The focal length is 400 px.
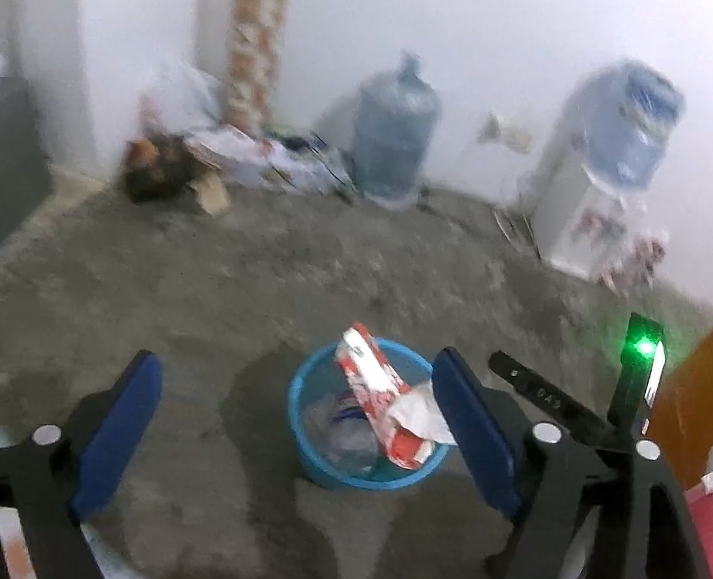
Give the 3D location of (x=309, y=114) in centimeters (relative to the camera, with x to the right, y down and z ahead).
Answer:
(-16.0, -63.6, 134.1)

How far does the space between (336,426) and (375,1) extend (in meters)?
1.197

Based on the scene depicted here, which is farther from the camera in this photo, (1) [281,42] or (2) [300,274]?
(1) [281,42]

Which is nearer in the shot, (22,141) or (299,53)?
(22,141)

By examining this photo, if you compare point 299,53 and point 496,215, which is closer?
point 299,53

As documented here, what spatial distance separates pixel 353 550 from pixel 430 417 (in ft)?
0.958

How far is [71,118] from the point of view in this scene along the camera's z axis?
87.7cm

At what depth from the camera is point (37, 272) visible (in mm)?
770

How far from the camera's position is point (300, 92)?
1.281m

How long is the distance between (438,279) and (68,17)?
1278 mm

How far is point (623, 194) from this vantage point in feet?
3.389

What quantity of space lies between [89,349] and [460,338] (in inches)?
34.46

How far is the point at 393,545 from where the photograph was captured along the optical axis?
62.1cm

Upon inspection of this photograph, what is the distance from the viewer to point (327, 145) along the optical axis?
1.336 metres

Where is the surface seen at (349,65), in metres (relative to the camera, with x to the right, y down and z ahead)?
(-0.004, -0.747, 1.183)

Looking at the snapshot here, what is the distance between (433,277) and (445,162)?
0.521m

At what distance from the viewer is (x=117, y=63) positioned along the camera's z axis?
871mm

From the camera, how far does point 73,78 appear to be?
0.781 m

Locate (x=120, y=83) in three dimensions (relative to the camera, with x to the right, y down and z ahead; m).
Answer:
(-0.703, -0.622, 0.928)

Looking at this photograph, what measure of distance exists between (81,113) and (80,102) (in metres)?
0.036

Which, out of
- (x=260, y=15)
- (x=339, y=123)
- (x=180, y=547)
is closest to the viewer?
(x=180, y=547)

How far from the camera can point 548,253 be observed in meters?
1.282

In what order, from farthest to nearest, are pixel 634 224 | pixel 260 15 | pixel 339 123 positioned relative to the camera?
pixel 339 123 > pixel 634 224 > pixel 260 15
